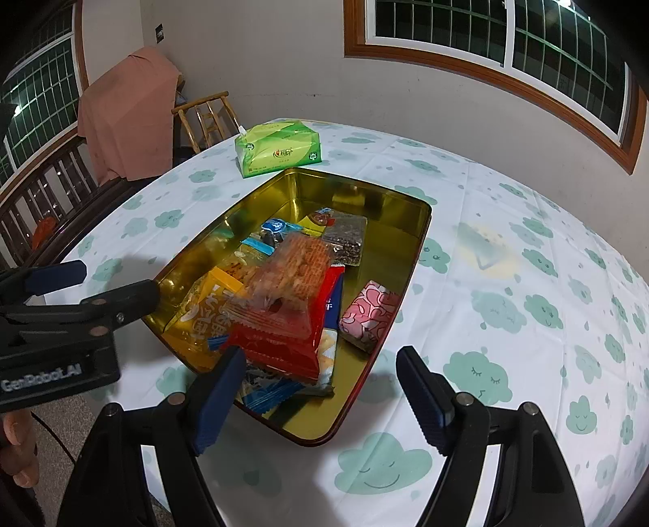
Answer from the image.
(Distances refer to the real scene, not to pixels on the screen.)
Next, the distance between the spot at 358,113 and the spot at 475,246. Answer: roughly 112.6 cm
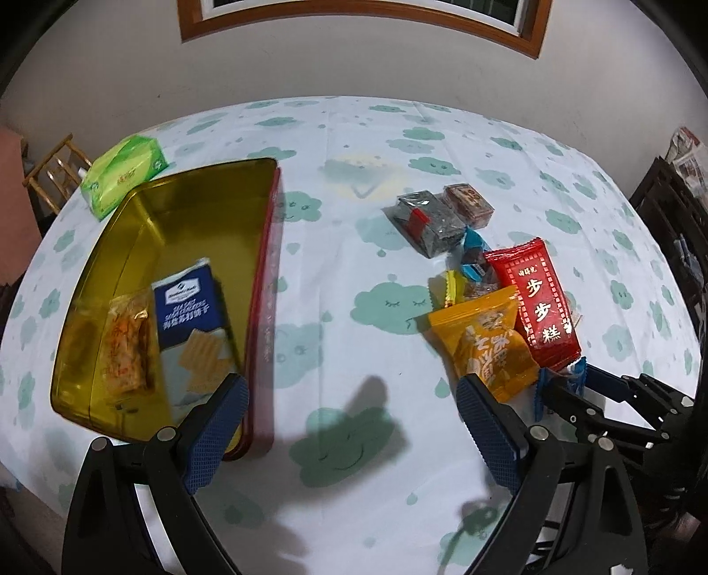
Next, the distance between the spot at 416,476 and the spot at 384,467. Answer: roughly 2.1 cm
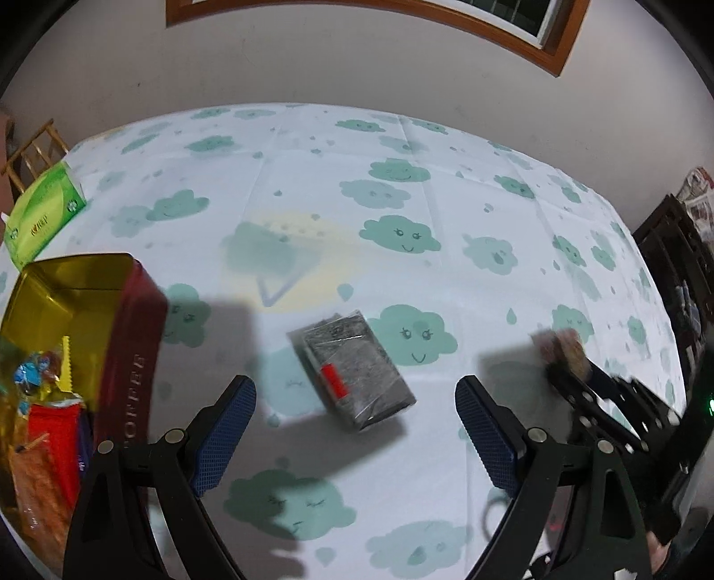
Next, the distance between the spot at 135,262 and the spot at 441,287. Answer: roughly 21.1 cm
